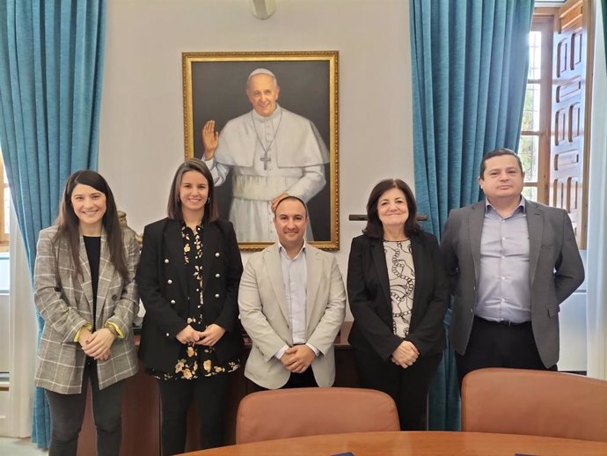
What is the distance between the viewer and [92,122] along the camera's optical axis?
2.83 metres

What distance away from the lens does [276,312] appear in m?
2.02

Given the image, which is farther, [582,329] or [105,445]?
[582,329]

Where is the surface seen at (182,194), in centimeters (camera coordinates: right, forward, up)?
(-50, 201, 14)

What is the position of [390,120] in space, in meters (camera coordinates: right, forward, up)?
(0.52, 2.93, 0.64)

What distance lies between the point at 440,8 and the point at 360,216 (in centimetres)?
125

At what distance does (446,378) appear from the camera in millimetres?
2838

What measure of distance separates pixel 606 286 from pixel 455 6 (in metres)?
1.79

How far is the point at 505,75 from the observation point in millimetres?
2764

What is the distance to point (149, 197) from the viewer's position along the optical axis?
2.97 metres

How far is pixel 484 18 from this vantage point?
2.75 meters

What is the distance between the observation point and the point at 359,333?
2.07 metres

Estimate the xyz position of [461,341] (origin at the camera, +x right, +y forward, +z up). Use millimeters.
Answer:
(695, 2158, -497)

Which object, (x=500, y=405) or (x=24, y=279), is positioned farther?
(x=24, y=279)

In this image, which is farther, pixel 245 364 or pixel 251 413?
pixel 245 364

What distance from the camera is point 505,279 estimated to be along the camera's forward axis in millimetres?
2072

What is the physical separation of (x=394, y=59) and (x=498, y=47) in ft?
1.89

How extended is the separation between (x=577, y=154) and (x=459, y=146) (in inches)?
33.3

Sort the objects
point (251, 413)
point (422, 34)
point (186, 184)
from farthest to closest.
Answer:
point (422, 34)
point (186, 184)
point (251, 413)

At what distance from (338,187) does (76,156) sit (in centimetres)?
151

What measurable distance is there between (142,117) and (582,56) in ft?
8.79

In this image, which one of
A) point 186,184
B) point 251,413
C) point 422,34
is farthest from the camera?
point 422,34

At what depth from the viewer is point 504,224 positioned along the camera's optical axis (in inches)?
82.9
